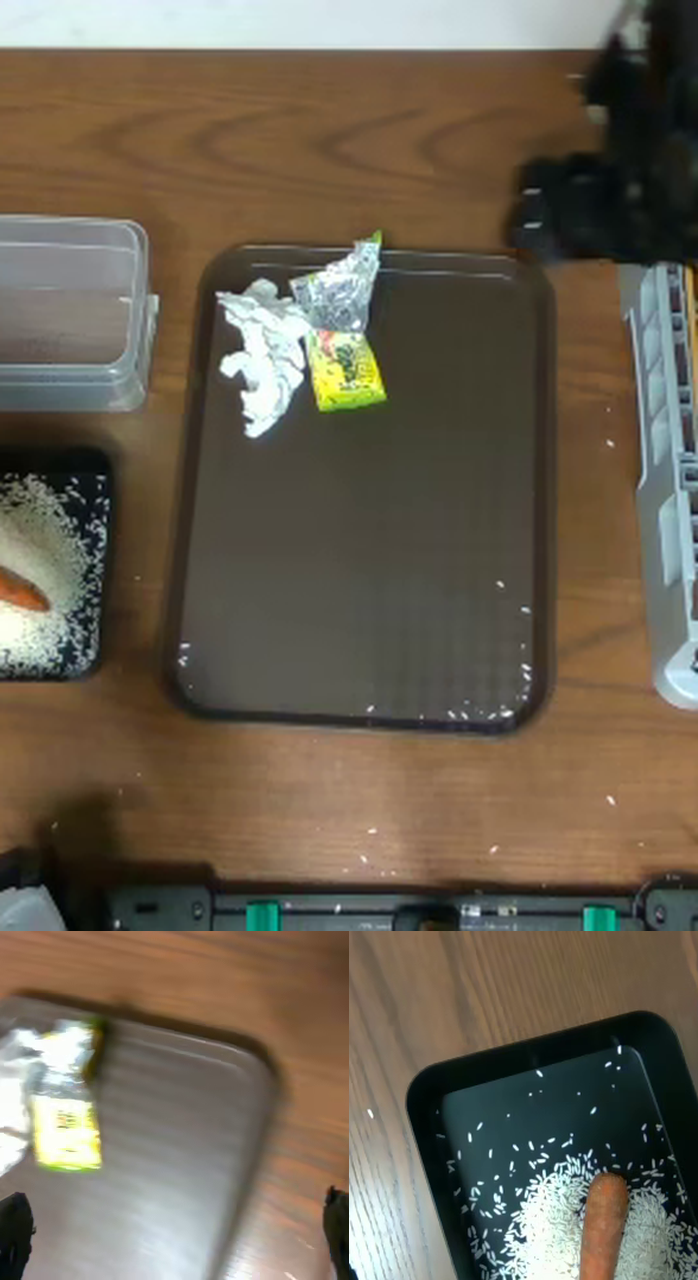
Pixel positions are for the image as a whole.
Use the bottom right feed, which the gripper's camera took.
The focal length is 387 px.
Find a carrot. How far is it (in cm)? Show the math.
Position in the image: (602, 1252)
Edges: (579, 1263), (616, 1268)
Size in the image = √((616 - 579)² + (1268 - 1263)²) = 37 px
Actual size ≈ 2.5 cm
Distance = focal length · actual size / size in the image = 387 · 2.5 / 37 = 26.1 cm
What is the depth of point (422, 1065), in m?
0.279
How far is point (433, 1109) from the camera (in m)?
0.273
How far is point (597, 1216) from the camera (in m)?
0.260
